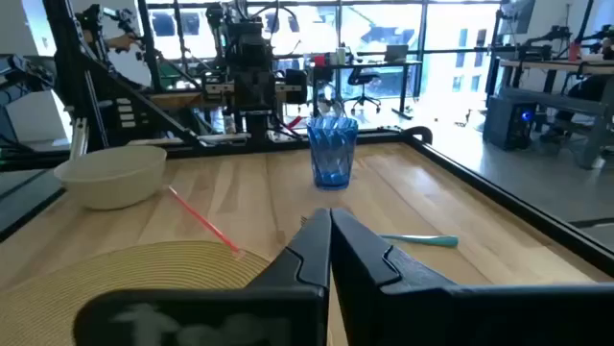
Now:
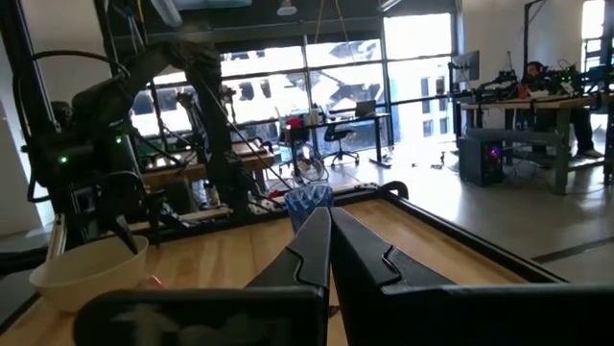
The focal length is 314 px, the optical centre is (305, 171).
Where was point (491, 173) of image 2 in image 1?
[518, 137]
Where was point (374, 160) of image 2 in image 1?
[396, 109]
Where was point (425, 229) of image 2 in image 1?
[446, 175]
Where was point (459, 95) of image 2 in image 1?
[500, 49]
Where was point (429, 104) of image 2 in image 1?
[464, 57]
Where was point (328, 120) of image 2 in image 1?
[355, 62]
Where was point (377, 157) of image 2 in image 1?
[400, 107]
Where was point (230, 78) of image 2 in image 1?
[256, 4]
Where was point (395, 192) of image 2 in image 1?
[419, 137]
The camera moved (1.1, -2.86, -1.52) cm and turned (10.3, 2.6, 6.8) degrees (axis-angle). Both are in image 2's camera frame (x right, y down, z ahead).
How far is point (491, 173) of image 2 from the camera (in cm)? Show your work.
Match in image 1: (518, 137)
Lens distortion: small
Without the rotation = (518, 137) rotated by (-10.3, -2.6, -6.8) degrees = (494, 170)
Disparity in x = 494 − 491 = 3 px, too small to triangulate
Depth ≈ 331.8 cm
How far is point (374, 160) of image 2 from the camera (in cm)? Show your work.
Match in image 1: (396, 109)
Lens distortion: small
Without the rotation = (396, 109) rotated by (-10.3, -2.6, -6.8) degrees = (375, 157)
Disparity in y = 157 − 160 = -3 px, too small to triangulate
Depth ≈ 499.6 cm
